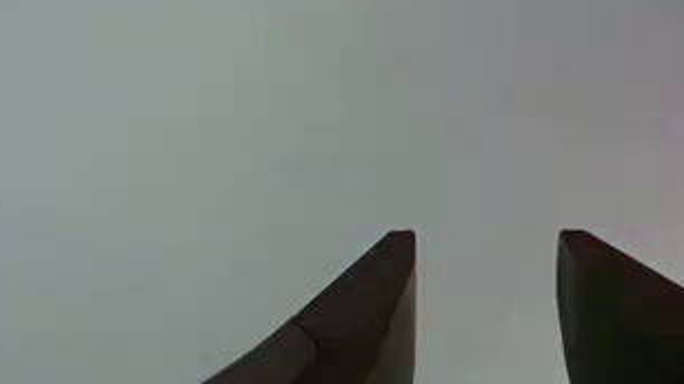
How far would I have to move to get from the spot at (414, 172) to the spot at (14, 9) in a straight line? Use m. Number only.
0.10
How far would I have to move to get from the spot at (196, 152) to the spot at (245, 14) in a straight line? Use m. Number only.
0.04
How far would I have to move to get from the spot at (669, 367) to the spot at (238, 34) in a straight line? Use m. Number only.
0.14
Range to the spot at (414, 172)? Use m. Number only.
0.18
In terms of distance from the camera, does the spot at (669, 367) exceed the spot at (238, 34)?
nope
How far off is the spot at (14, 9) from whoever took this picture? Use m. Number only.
0.16
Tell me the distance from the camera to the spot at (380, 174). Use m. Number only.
0.18
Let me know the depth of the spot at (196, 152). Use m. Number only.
0.16
